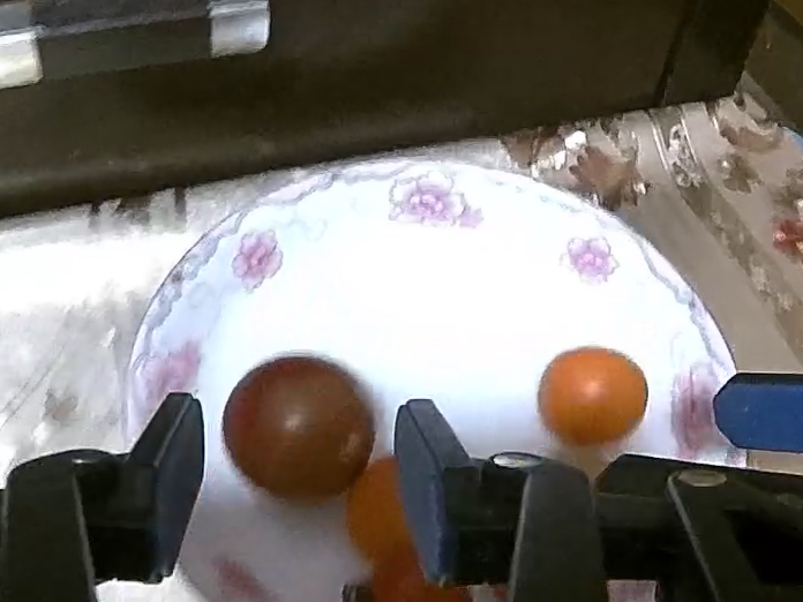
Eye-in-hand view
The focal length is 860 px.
Find the depth of the floral-rimmed white bowl. approx. 286 mm
Estimate the dark red round fruit at x=295, y=418's real width, not how big it looks in the image. approx. 39 mm
What's the range from the camera to the dark red round fruit at x=295, y=418? approx. 214 mm
